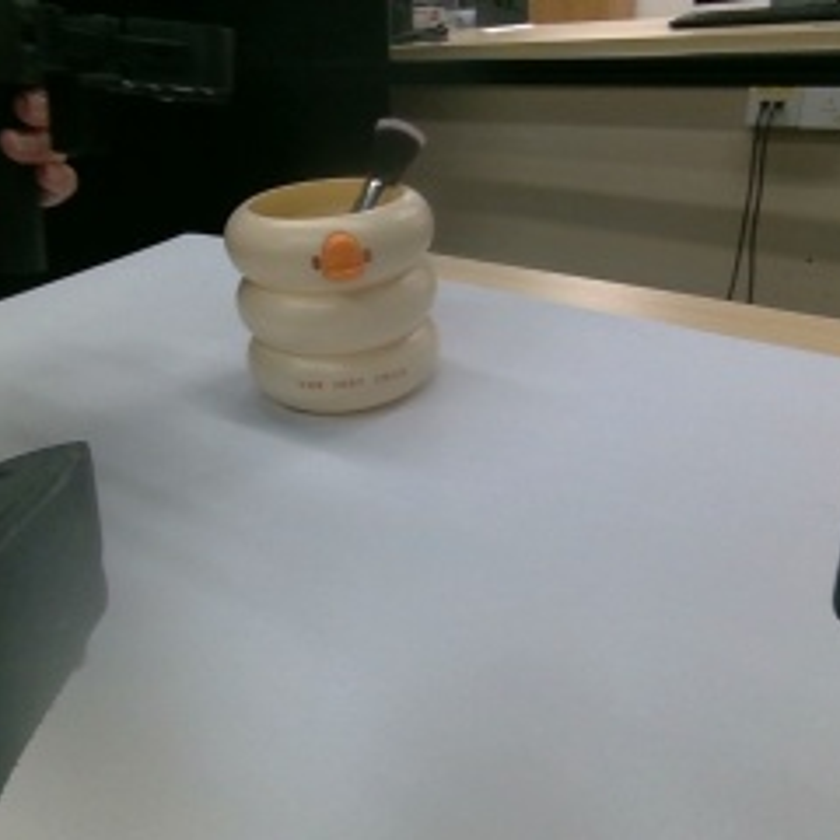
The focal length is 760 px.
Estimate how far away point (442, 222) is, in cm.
181.9
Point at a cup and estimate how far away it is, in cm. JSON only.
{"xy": [334, 302], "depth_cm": 34.9}
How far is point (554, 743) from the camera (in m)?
0.209
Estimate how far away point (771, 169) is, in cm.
134.4
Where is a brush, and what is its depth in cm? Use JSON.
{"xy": [397, 134], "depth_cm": 37.2}
